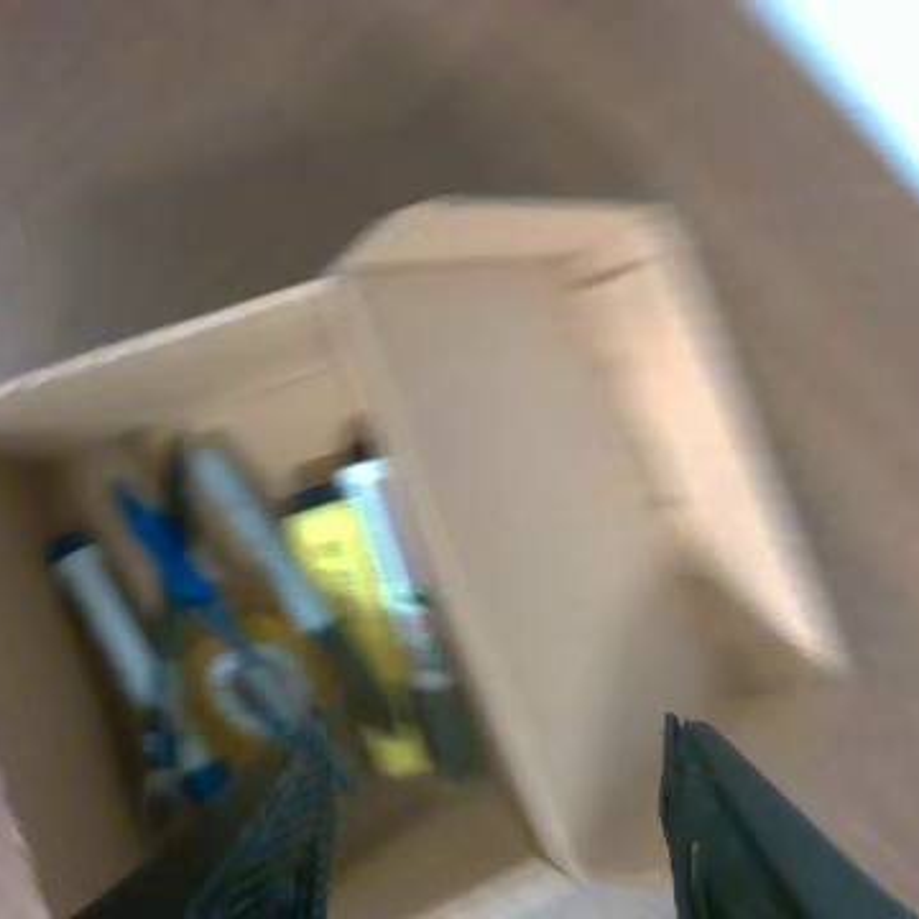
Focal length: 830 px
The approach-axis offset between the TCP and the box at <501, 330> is 22.7 cm.
